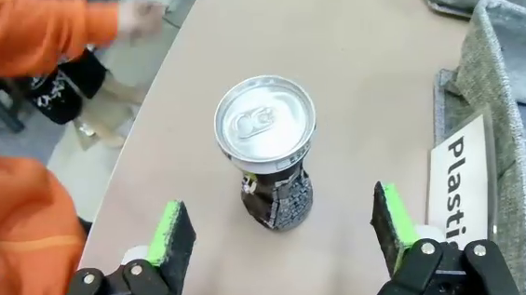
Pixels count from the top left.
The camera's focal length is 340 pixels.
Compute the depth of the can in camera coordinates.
17 centimetres
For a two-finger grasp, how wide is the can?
4 centimetres
